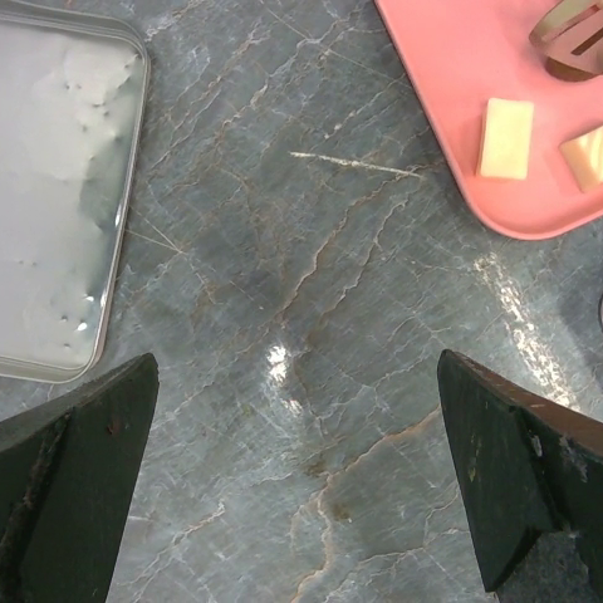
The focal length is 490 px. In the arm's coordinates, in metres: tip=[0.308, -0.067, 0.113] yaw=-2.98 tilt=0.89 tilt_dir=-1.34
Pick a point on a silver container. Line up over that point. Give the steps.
Silver container: at (20, 97)
Spot straight below the gripper: (316, 342)
Error right in the image ≈ -0.153 m
Error up in the image ≈ 0.127 m
Image right, in the arm's axes = (cos(yaw), sin(yaw)) = (cos(-2.98), sin(-2.98)) = (-0.987, -0.161)
Image up, in the arm's axes = (-sin(yaw), cos(yaw)) = (0.161, -0.987)
Move = error right × image right + error up × image up = -0.153 × (-0.987, -0.161) + 0.127 × (0.161, -0.987) = (0.171, -0.101) m
Target = tip + move = (0.308, -0.067) + (0.171, -0.101) = (0.479, -0.168) m
Length of the move = √(0.171² + (-0.101)²) = 0.199 m
Lined up before the move (within 0.02 m)? 0.199 ≥ 0.02, so no
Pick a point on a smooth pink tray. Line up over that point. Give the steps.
Smooth pink tray: at (466, 53)
Spot straight below the gripper: (316, 342)
Error right in the image ≈ 0.075 m
Error up in the image ≈ 0.142 m
Image right, in the arm's axes = (cos(yaw), sin(yaw)) = (cos(-2.98), sin(-2.98)) = (-0.987, -0.161)
Image up, in the arm's axes = (-sin(yaw), cos(yaw)) = (0.161, -0.987)
Move = error right × image right + error up × image up = 0.075 × (-0.987, -0.161) + 0.142 × (0.161, -0.987) = (-0.051, -0.152) m
Target = tip + move = (0.308, -0.067) + (-0.051, -0.152) = (0.257, -0.219) m
Length of the move = √((-0.051)² + (-0.152)²) = 0.160 m
Lined up before the move (within 0.02 m)? 0.160 ≥ 0.02, so no
